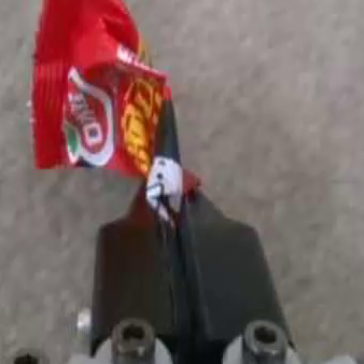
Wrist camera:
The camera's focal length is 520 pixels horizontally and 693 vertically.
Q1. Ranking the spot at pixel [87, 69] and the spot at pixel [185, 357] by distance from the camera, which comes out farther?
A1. the spot at pixel [87, 69]

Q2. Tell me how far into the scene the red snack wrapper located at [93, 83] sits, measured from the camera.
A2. 5.0 inches

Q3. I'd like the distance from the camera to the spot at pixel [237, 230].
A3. 4.7 inches

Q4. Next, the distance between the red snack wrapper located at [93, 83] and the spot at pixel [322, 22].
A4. 2.9 inches

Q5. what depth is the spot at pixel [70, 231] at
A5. 5.3 inches

